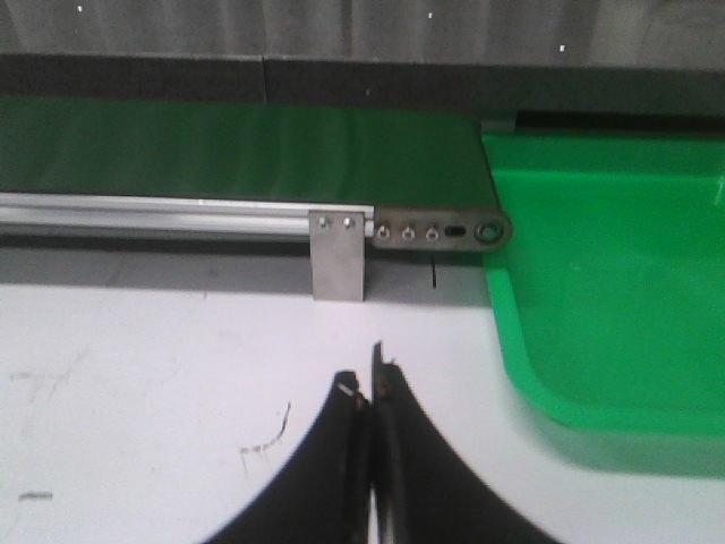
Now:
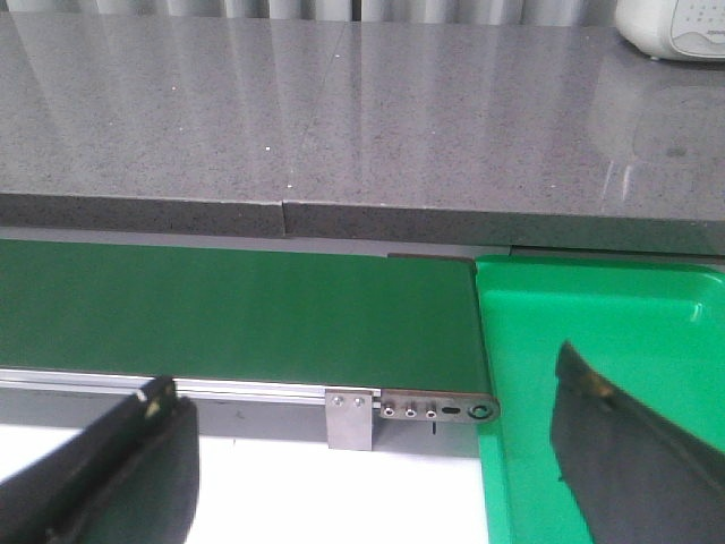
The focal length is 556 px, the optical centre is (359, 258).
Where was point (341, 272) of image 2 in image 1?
[329, 120]
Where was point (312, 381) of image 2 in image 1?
[294, 199]
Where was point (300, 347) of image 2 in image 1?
[281, 176]
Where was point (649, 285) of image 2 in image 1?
[669, 157]
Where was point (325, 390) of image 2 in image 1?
[309, 211]
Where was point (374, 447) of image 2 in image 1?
[366, 297]
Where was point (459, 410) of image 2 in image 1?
[464, 231]
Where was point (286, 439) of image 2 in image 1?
[264, 291]
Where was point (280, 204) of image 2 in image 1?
[260, 60]
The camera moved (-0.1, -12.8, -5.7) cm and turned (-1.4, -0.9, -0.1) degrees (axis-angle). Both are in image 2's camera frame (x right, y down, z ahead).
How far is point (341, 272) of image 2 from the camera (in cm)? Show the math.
Match in image 1: (329, 120)
Lens distortion: small
Without the rotation = (329, 120) rotated by (1.4, 0.9, 0.1) degrees = (338, 106)
Shift in y = 106 - 272 = -166 px
Pixels from centre = 106 - 258 = -152 px
Depth = (focal length × move down - pixels from centre × move ahead) / shift = (556 × (-12.8) - (-152) × (-5.7)) / (-166) = (-7116.8 - 866.4) / (-166) = -7983.2 / (-166) = 48.1 cm
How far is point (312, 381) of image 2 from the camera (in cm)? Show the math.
Match in image 1: (294, 199)
Lens distortion: small
Without the rotation = (294, 199) rotated by (1.4, 0.9, 0.1) degrees = (303, 185)
Shift in y = 185 - 381 = -196 px
Pixels from centre = 185 - 258 = -73 px
Depth = (focal length × move down - pixels from centre × move ahead) / shift = (556 × (-12.8) - (-73) × (-5.7)) / (-196) = (-7116.8 - 416.1) / (-196) = -7532.9 / (-196) = 38.4 cm
